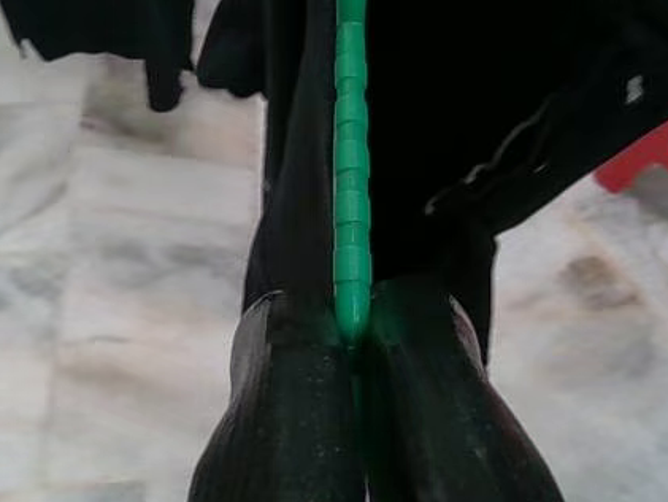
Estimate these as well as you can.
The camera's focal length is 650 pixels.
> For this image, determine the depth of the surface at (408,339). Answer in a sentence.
From the lens, the surface at (408,339) is about 72 millimetres away.
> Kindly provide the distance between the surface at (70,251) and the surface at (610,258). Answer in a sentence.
The Euclidean distance from the surface at (70,251) to the surface at (610,258) measures 852 millimetres.
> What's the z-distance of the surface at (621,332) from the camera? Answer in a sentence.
The camera sees the surface at (621,332) at a depth of 977 millimetres.
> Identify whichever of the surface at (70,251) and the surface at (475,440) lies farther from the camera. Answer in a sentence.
Of the surface at (70,251) and the surface at (475,440), the camera is farther from the surface at (70,251).
